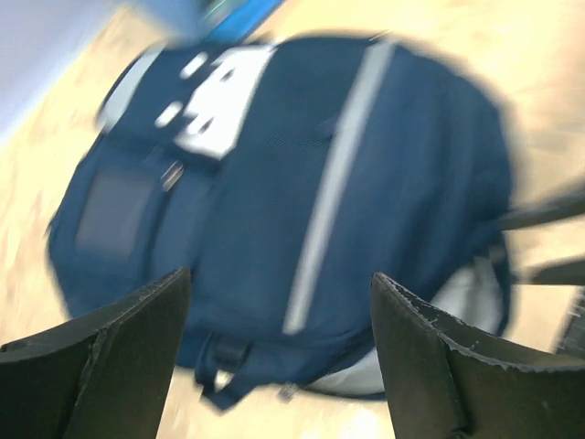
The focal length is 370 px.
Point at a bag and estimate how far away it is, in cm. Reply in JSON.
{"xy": [274, 183], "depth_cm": 29.1}
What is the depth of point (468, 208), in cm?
26.9
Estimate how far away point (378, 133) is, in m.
0.26
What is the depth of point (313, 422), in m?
0.40
